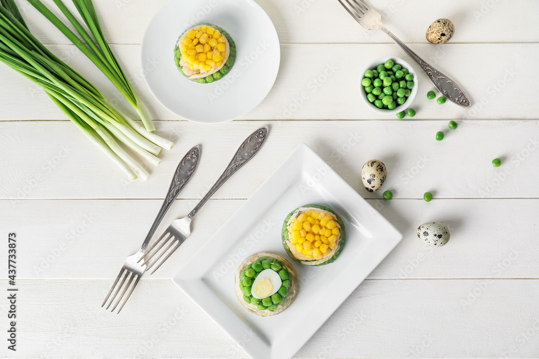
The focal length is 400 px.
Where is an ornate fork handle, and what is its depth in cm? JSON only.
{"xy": [175, 188], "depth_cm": 43.9}
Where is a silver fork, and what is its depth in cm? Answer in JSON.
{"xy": [132, 260], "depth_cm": 43.9}
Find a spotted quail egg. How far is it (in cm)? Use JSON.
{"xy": [434, 233], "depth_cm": 41.5}
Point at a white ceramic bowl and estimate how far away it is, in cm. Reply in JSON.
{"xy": [374, 67], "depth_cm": 42.1}
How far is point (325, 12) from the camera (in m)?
0.441
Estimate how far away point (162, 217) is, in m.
0.439
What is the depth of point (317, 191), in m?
0.440
